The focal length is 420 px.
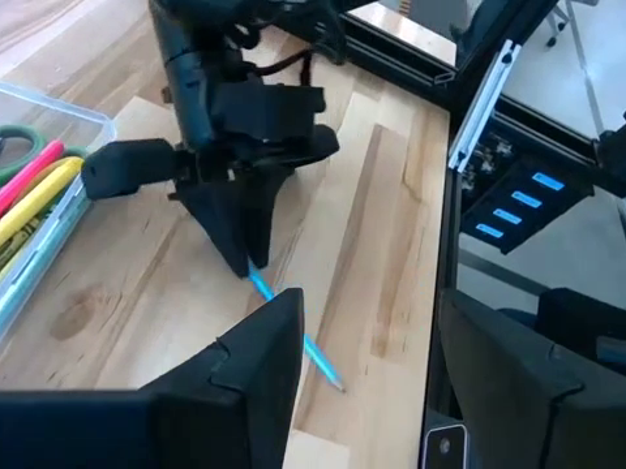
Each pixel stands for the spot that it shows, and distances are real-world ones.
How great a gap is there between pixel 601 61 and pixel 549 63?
0.636 m

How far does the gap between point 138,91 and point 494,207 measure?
0.498 m

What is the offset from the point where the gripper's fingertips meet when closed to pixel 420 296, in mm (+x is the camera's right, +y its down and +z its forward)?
(78, 34, 257)

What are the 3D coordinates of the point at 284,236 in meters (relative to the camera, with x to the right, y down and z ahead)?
(-0.023, 0.002, 0.356)

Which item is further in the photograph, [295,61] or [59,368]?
[295,61]

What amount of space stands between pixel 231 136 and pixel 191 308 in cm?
12.2

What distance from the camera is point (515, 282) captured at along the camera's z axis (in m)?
1.562

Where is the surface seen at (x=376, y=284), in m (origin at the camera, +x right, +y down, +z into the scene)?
(0.054, 0.043, 0.358)

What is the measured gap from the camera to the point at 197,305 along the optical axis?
302 millimetres

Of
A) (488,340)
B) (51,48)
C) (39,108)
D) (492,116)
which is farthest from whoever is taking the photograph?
(492,116)

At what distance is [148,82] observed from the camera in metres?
0.400

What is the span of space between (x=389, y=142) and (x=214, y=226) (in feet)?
0.810

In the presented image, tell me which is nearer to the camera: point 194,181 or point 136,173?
point 136,173

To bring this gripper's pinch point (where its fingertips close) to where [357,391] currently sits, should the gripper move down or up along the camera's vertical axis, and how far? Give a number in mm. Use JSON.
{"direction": "down", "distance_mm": 94}

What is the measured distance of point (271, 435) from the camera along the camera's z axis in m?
0.077

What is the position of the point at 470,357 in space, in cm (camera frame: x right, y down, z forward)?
(3.2, 2.5, 8.5)

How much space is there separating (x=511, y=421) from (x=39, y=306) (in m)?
0.287

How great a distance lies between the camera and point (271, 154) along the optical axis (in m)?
0.318

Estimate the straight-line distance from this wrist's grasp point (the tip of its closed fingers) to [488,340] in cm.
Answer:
3.6

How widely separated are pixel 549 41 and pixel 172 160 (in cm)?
347.7

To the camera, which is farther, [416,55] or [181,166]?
[416,55]

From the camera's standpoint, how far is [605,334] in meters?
0.705

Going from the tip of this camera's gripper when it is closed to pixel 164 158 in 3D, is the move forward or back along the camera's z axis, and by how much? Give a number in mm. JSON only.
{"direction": "forward", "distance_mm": 155}

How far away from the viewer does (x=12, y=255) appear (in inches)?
10.88

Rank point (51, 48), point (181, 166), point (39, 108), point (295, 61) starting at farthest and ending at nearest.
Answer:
1. point (295, 61)
2. point (51, 48)
3. point (39, 108)
4. point (181, 166)

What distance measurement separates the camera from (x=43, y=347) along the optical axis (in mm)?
260

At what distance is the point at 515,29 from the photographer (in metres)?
0.437
